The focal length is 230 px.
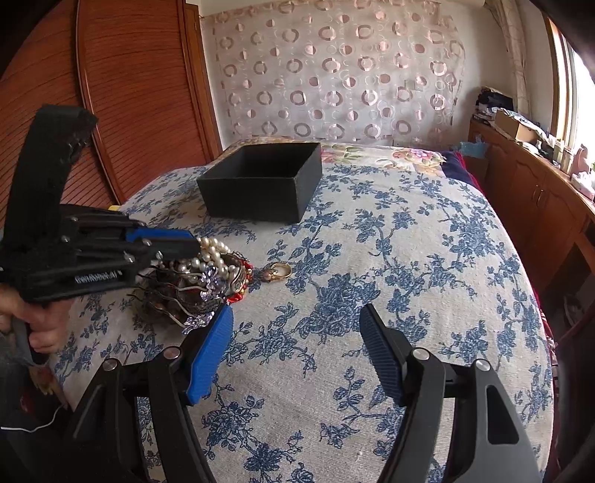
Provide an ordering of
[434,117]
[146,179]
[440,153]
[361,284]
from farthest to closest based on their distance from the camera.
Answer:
[434,117] → [440,153] → [146,179] → [361,284]

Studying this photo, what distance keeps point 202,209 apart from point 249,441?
295mm

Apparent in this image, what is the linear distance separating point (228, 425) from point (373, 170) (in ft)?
1.247

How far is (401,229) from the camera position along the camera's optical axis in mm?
234

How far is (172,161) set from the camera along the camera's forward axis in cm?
104.7

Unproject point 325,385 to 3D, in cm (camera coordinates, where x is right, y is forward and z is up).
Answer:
(1.9, 12.9, -8.7)

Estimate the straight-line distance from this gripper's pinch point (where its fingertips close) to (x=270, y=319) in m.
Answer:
0.050

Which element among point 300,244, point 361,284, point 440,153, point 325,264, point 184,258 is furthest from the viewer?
point 440,153

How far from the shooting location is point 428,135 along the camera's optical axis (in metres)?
1.603

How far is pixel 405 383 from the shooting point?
0.060 metres

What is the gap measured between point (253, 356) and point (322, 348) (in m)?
0.049

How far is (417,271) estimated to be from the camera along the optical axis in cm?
18.9

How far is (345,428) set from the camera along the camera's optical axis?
10.5cm

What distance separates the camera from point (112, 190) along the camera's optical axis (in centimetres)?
73.2

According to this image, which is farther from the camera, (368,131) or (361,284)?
(368,131)

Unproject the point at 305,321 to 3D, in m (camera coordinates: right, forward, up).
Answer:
(0.007, 0.167, -0.053)

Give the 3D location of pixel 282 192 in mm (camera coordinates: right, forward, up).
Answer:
(-15, 233, 61)

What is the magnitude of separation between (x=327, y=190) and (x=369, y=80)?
1.887m

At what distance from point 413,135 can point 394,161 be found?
97.7 cm

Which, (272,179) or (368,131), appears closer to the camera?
(272,179)

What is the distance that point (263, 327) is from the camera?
0.546 feet

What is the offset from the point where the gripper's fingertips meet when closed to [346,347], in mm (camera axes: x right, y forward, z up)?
(34, 18, -31)

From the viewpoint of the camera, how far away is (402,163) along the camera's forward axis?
1047 mm

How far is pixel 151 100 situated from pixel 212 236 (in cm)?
108.2

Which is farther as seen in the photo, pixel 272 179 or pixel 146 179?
pixel 146 179

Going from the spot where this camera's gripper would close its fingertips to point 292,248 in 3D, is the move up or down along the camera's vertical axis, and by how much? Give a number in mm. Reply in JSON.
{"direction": "up", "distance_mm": 39}

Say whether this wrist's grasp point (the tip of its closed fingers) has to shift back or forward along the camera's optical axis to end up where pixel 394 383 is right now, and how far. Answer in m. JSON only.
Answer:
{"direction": "back", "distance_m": 0.066}
